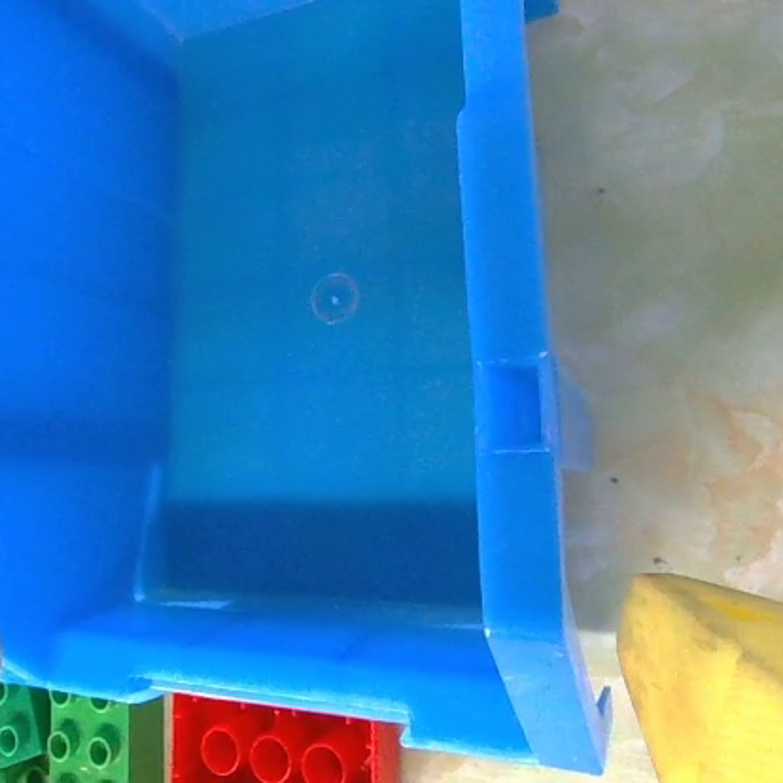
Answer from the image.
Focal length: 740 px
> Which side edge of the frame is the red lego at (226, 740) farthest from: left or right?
right
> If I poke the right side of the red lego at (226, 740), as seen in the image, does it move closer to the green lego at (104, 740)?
yes
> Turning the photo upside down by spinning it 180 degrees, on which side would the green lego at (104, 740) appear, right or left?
right
